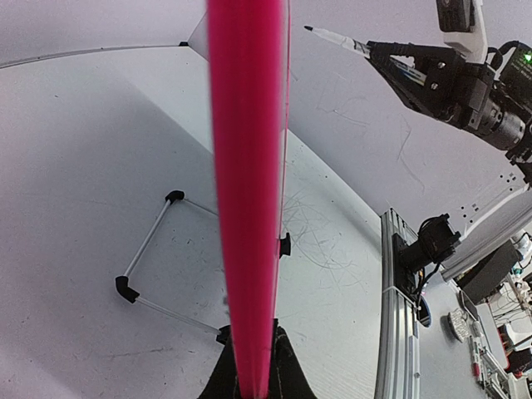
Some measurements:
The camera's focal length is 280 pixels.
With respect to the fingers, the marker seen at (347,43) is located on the right.
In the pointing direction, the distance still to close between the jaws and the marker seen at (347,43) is eighteen centimetres.
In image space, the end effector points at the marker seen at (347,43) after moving up.
